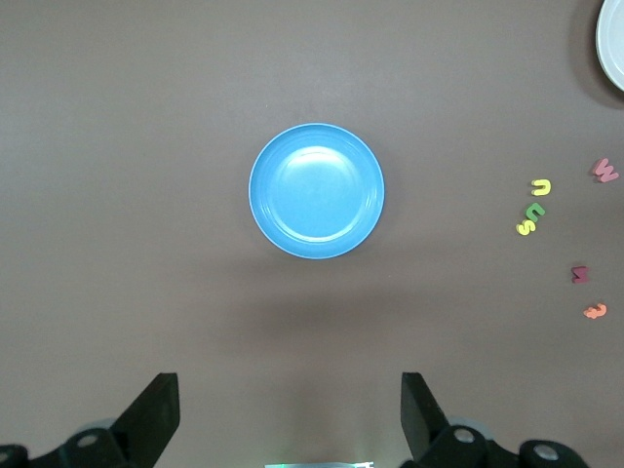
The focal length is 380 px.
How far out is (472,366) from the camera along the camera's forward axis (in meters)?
0.622

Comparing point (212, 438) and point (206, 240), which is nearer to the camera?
point (206, 240)

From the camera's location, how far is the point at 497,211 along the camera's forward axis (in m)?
0.572

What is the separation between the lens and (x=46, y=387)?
652 mm

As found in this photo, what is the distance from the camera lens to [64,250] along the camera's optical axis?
1.976 ft

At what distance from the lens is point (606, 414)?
63.3cm

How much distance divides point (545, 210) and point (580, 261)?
0.103 meters

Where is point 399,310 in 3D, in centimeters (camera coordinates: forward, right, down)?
(60.7, 13.5, 11.6)

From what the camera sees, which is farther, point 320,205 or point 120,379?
point 120,379

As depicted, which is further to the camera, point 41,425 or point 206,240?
point 41,425

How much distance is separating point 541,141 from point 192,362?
0.649 metres

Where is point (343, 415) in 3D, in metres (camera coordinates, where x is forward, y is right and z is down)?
(0.647, 0.049, 0.305)

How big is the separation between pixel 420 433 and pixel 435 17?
563 millimetres

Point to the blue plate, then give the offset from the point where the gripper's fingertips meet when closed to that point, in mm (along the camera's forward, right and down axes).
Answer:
(316, 190), offset (405, 12, -134)

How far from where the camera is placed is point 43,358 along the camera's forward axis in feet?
2.102

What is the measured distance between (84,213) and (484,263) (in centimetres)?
63.2

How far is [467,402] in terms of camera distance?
0.635 meters

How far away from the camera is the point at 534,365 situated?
24.39 inches
